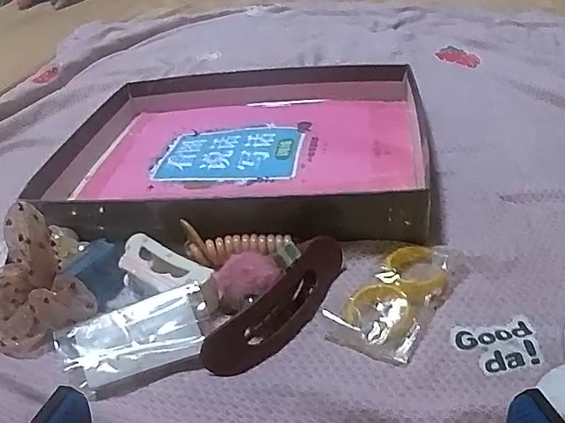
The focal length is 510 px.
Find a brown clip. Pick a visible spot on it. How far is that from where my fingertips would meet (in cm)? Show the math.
Where the fingertips would meet: pixel (304, 393), depth ≈ 12.9 cm
Brown clip: pixel (273, 318), depth ≈ 28.1 cm
Forward = object depth − fingertip depth = 28.1 − 12.9 = 15.2 cm
Right of the fingertips ≈ -1.6 cm
Down from the fingertips ≈ 0.0 cm
Distance = √(forward² + right² + down²) = √(15.2² + (-1.6)² + 0.0²) = 15.3 cm
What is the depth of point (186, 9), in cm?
92.8
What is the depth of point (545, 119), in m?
0.430
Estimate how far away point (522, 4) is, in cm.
77.8
